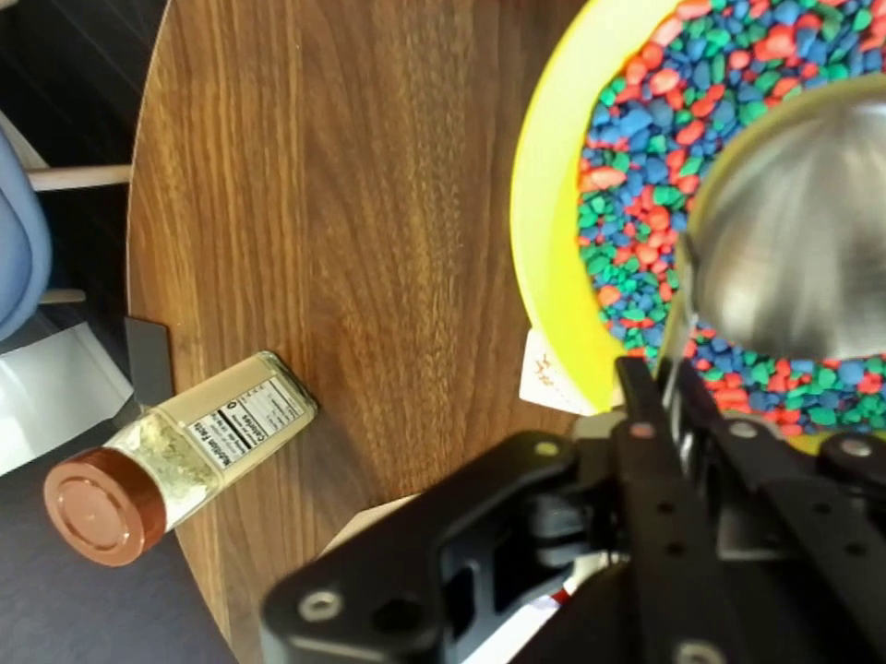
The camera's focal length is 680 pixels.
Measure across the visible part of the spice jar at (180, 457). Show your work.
True span ≈ 4.3 cm
Edge pixels: (145, 412), (211, 497)
Span in pixels = √((211 − 145)² + (497 − 412)²) = 108 px
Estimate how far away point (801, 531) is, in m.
0.10
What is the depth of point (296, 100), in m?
0.29
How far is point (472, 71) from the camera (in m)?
0.26
